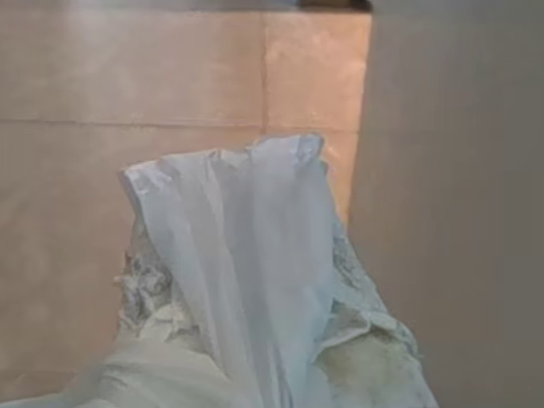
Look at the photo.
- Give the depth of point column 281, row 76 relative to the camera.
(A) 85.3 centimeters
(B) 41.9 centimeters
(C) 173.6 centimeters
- (C) 173.6 centimeters
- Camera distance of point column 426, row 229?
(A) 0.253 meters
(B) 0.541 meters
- (B) 0.541 meters
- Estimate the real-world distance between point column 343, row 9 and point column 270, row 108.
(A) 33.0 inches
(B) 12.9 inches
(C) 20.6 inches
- (C) 20.6 inches
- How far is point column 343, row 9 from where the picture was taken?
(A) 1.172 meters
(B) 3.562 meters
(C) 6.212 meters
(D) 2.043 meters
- (D) 2.043 meters
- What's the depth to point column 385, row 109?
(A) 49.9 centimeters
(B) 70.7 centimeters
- (B) 70.7 centimeters
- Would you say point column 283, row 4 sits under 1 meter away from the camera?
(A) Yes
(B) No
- (B) No
